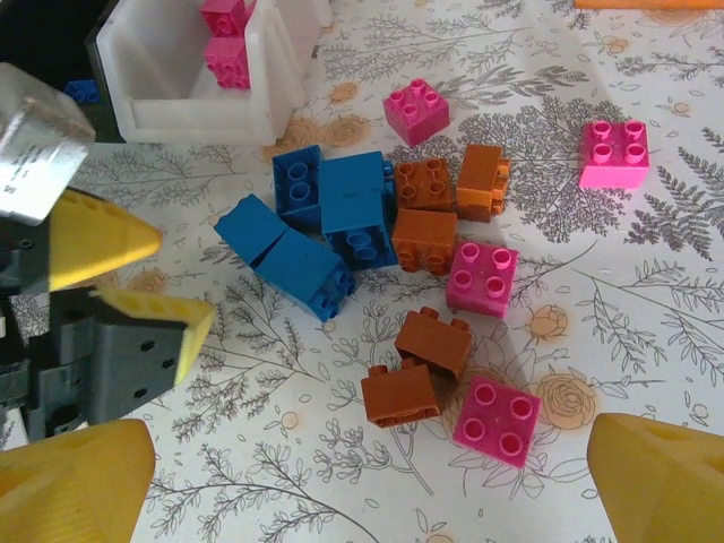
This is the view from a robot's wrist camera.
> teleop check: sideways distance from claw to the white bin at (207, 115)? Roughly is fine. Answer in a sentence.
The left/right gap between the gripper fingers and the white bin measures 104 mm to the left.
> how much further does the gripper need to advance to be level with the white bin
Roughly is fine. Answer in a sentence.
In the pointing direction, the distance still to close between the jaws and the white bin is 239 mm.
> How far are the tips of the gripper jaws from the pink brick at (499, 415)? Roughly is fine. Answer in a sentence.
The pink brick at (499, 415) lies roughly 120 mm from the fingertips.
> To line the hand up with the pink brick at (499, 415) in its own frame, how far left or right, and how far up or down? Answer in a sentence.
The alignment correction needed for the pink brick at (499, 415) in the end effector's frame is 59 mm to the right and 68 mm down.
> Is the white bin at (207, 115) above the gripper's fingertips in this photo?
Yes.
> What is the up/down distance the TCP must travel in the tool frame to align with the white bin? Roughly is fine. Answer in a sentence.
The up/down offset of the white bin from the tool axis, in the gripper's frame, is 42 mm up.
